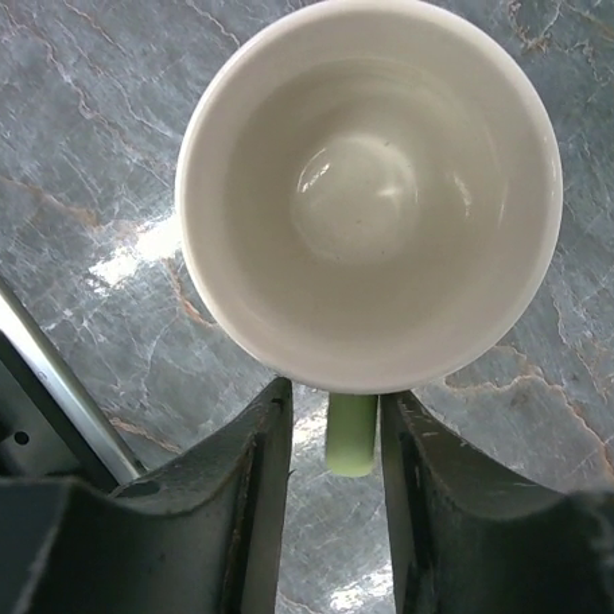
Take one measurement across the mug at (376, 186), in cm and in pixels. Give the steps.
Real span ≈ 8.0 cm
Edge pixels: (229, 334), (508, 55)
Apparent span = √((508 - 229)² + (334 - 55)²) = 395 px
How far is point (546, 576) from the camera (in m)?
0.035
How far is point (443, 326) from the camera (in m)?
0.124
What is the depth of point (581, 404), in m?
0.230
